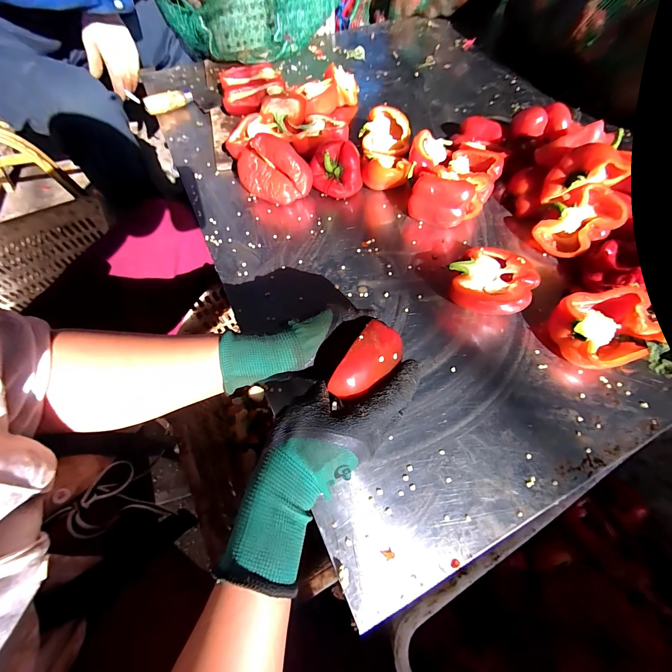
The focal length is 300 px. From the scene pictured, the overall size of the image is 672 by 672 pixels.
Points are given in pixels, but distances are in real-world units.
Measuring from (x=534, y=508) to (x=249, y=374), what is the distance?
30.8cm

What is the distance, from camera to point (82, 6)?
0.566 m

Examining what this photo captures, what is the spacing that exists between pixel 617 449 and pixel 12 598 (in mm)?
505

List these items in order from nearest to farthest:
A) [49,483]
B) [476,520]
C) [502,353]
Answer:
[49,483], [476,520], [502,353]

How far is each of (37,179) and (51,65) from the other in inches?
35.49

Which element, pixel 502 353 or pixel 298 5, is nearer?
pixel 502 353

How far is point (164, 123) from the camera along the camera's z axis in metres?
0.648

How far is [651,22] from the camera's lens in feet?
1.746

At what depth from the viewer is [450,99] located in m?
0.680

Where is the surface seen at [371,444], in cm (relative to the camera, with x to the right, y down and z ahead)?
(2.7, 8.3, 23.4)

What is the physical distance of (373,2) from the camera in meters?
0.958

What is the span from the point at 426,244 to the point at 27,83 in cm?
67.9

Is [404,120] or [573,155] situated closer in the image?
[573,155]

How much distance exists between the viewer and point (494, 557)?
1.156 ft

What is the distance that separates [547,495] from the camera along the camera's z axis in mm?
307

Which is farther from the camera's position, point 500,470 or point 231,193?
point 231,193

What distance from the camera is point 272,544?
0.200 metres

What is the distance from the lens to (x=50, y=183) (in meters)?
1.119

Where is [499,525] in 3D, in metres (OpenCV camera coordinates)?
(0.158, 0.183, 0.294)

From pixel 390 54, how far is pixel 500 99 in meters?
0.326

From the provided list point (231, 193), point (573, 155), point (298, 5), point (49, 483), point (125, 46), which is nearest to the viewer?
point (49, 483)

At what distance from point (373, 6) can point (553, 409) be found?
128.8 cm

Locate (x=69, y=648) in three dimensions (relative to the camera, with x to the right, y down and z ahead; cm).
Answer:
(-20.6, 24.1, 23.5)
